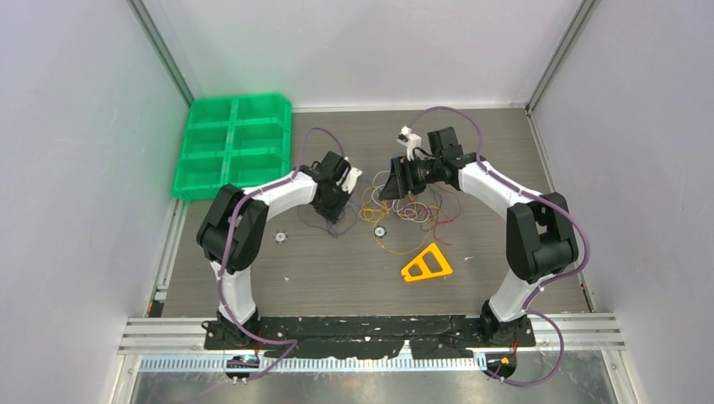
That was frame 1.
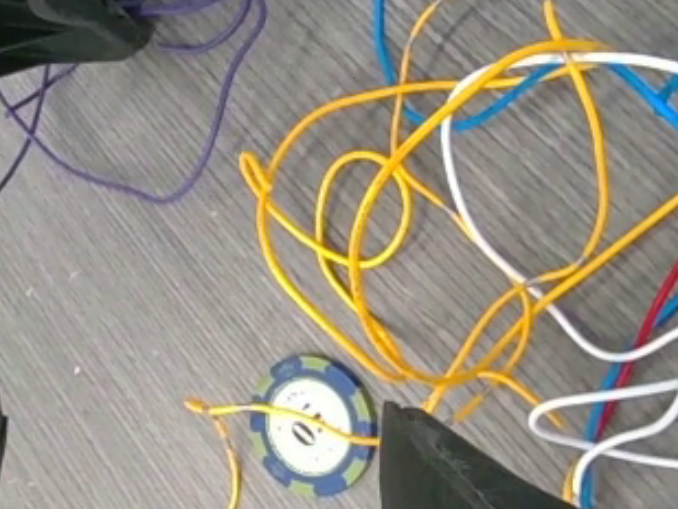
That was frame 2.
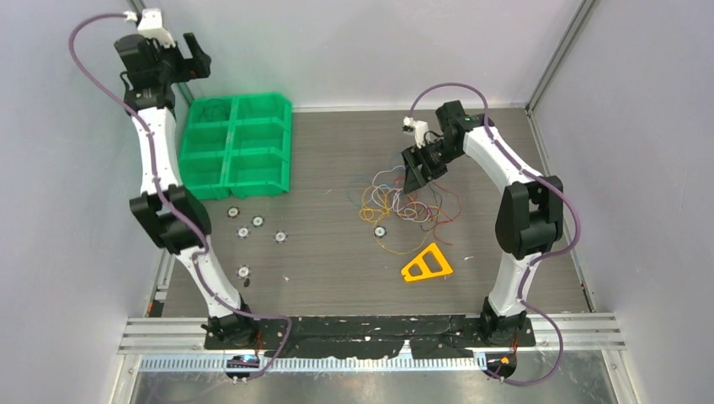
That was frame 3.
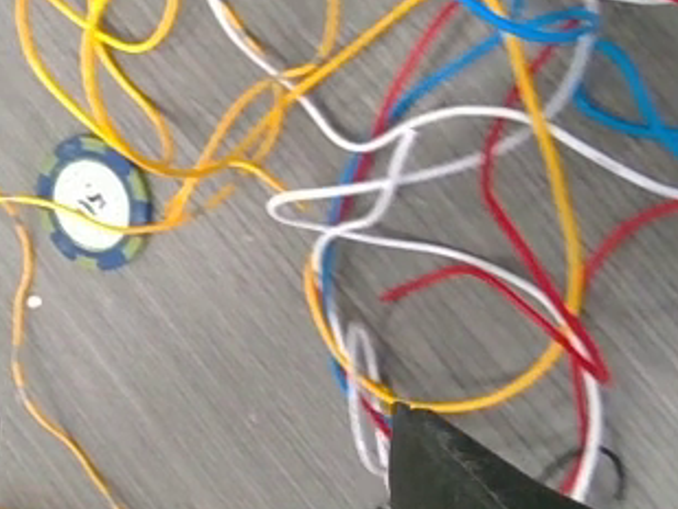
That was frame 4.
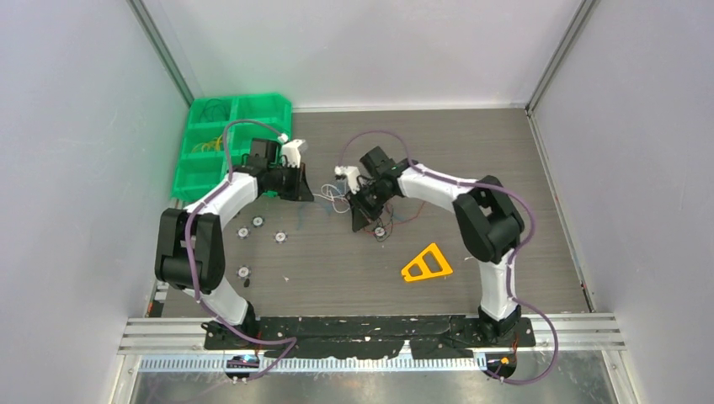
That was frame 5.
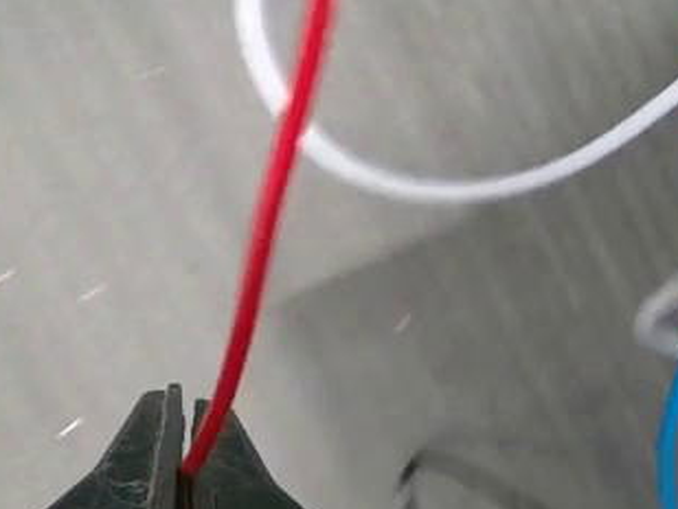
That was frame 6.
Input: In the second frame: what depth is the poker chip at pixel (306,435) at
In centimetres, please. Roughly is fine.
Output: 27
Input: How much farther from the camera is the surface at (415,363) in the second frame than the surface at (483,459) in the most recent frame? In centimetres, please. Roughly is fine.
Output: 9
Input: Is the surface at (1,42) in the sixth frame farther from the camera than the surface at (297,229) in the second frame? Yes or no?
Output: No.
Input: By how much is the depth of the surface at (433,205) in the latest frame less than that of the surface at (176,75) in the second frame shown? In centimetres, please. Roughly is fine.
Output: 14
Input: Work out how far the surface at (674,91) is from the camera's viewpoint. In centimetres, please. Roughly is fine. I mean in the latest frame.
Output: 14
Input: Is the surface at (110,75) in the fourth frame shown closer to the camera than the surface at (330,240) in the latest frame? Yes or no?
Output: No.
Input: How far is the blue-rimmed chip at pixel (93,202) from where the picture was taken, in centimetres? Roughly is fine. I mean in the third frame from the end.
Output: 27
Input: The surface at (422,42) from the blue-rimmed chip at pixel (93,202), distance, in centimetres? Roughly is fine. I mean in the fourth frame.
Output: 11
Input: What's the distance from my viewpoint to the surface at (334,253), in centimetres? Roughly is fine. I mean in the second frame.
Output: 26
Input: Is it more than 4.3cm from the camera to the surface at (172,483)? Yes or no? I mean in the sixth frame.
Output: Yes.
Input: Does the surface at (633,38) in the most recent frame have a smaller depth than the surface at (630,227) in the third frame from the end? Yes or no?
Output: Yes.
